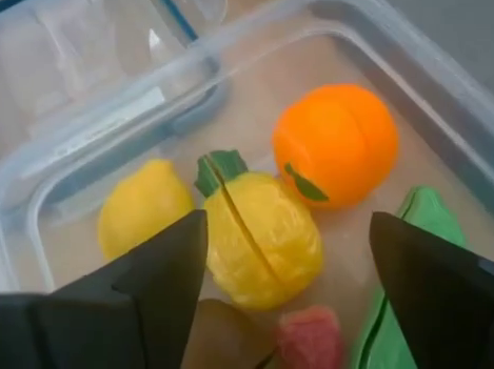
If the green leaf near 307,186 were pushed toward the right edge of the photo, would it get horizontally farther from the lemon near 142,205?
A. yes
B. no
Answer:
A
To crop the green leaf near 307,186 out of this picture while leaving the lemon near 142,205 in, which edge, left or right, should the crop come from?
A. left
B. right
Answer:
B
